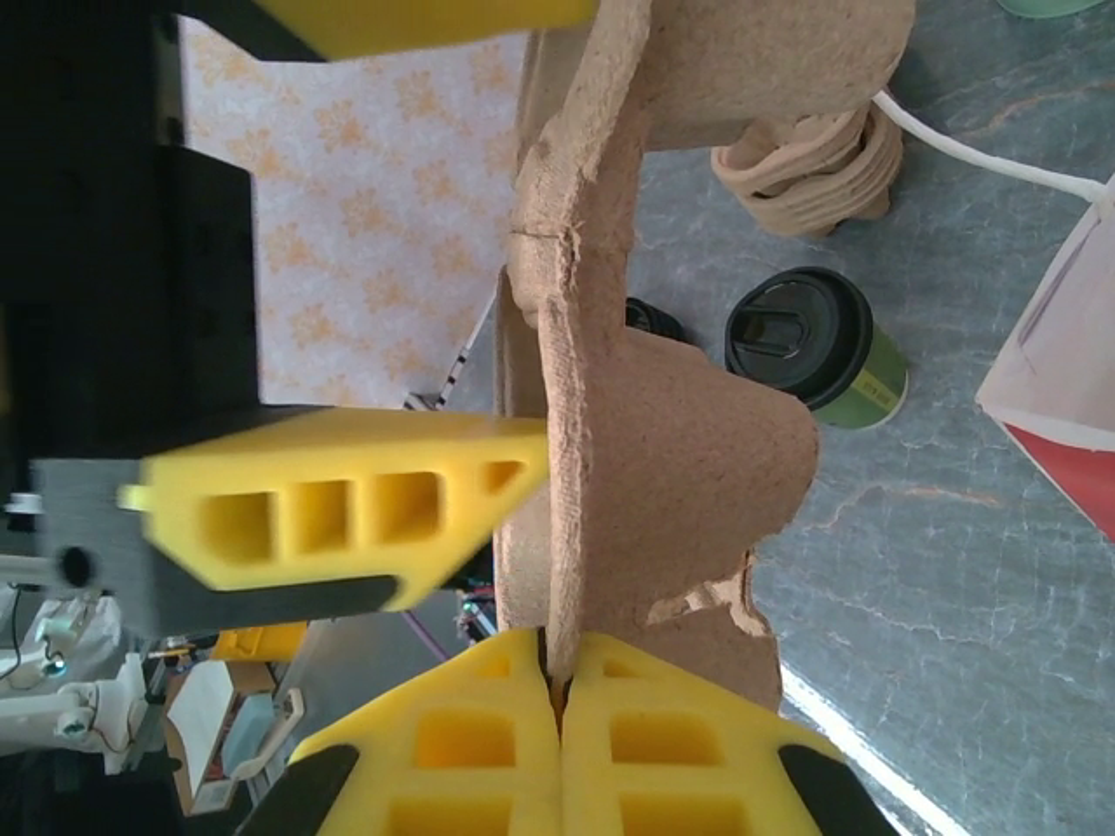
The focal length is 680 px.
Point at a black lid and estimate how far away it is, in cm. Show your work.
Pixel: (798, 331)
Endpoints: (740, 302), (865, 360)
Apparent size = √((865 − 740)² + (360 − 302)²) = 138 px
True size ≈ 8.1 cm
Depth = focal length × true size / apparent size = 680 × 8.1 / 138 = 39.9 cm
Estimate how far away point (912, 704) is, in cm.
40.3
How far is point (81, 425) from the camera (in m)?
0.110
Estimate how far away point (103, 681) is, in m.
1.224
